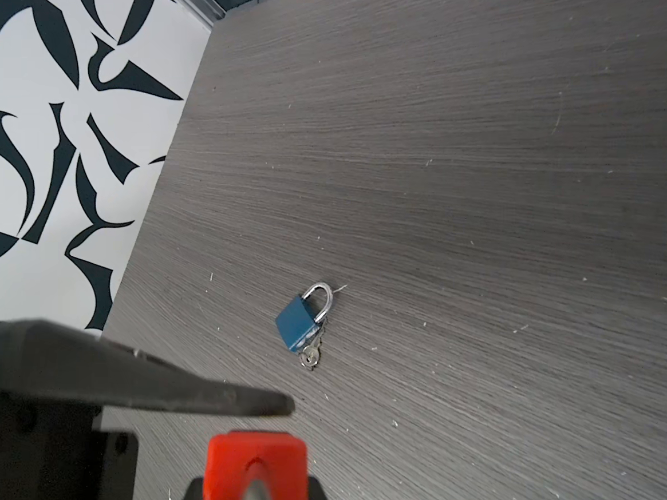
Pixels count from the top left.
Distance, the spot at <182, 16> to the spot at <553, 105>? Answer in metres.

Around 0.634 m, point to point.

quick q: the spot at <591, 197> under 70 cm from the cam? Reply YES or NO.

YES

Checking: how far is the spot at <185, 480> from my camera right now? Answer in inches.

About 15.1 in.

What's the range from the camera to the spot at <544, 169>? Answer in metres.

The depth is 0.294 m.

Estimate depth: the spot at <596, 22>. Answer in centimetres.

31.0 cm from the camera.

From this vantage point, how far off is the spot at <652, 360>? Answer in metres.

I'd estimate 0.233 m.

